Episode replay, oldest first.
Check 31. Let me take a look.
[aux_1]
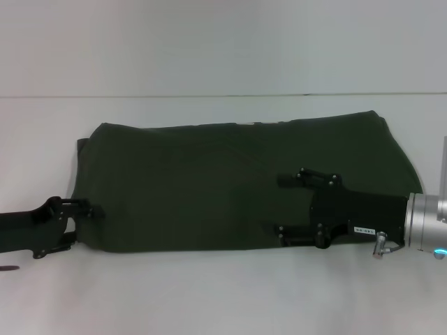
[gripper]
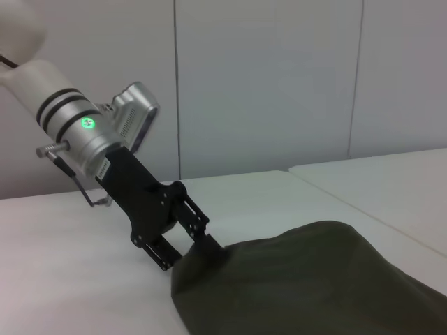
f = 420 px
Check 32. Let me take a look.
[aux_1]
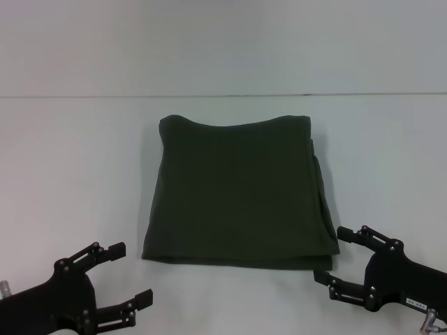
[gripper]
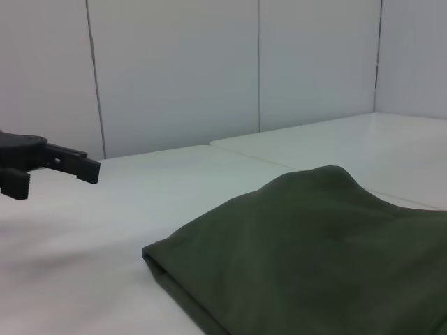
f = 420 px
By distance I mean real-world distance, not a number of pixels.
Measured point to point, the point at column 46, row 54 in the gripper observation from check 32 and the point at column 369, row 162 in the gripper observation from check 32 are 603 mm apart.
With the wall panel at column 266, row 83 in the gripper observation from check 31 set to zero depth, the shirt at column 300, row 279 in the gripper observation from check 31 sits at -404 mm.
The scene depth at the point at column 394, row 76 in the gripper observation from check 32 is 1192 mm.
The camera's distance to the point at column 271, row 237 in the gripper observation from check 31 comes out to 536 mm.
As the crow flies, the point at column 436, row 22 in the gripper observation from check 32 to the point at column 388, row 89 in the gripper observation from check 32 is 215 mm.
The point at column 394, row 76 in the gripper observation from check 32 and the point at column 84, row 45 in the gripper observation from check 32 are 832 mm apart.
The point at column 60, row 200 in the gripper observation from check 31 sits 677 mm from the camera.
